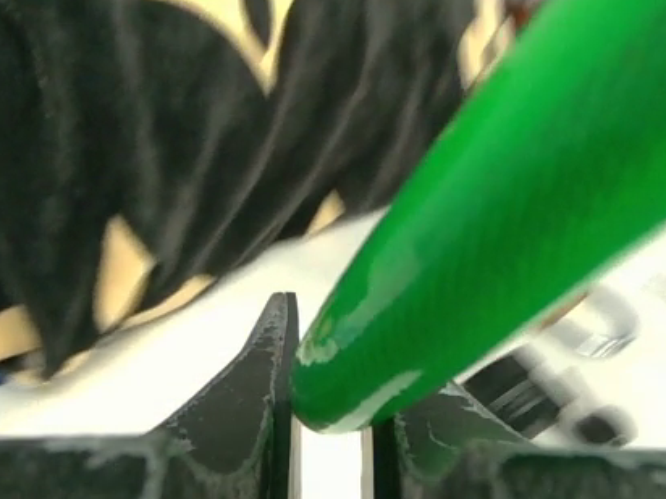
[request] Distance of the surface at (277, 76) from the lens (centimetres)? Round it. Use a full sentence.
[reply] The surface at (277, 76) lies at roughly 48 centimetres from the camera.
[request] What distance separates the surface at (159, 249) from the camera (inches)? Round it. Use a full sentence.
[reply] The surface at (159, 249) lies at roughly 18 inches from the camera.
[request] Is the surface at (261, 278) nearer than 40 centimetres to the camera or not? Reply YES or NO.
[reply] NO
